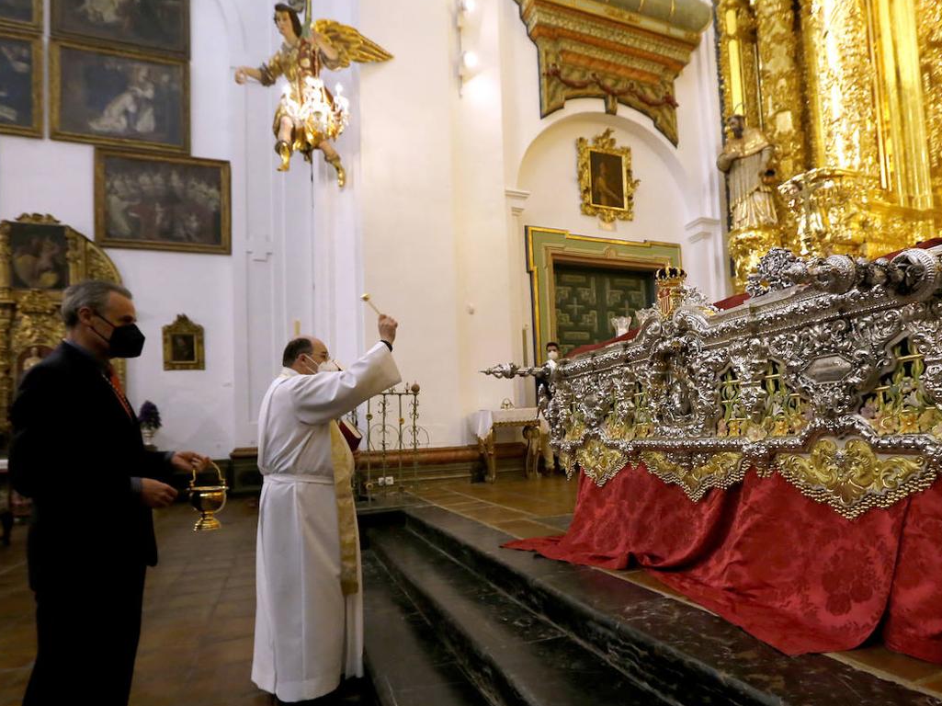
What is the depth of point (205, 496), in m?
2.012
